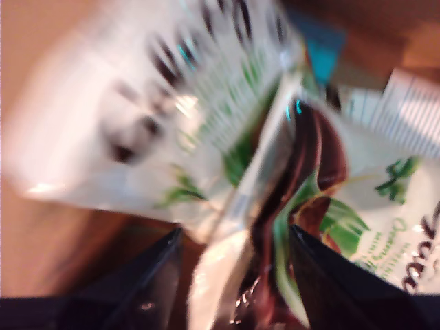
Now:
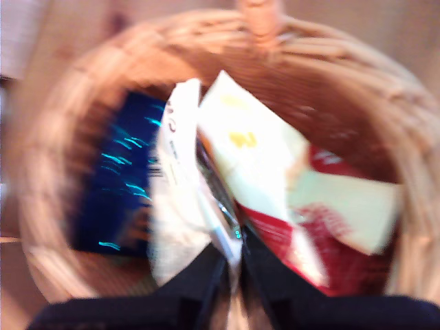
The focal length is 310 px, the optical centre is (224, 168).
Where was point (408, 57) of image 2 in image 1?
out of view
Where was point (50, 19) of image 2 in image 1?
out of view
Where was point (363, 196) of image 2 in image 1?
out of view
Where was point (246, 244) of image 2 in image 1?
on the gripper
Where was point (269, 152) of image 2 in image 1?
out of view
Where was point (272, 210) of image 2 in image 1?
out of view
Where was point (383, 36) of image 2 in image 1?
out of view
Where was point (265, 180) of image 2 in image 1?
out of view
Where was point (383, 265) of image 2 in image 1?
out of view
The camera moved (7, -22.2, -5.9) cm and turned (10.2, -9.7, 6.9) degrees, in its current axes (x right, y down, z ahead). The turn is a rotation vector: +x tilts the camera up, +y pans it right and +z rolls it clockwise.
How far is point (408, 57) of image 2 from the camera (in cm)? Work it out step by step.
Match in image 1: out of view, so can't triangulate
Estimated depth ≈ 23.5 cm
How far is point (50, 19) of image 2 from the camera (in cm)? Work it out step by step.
Match in image 1: out of view, so can't triangulate
Estimated depth ≈ 32.6 cm
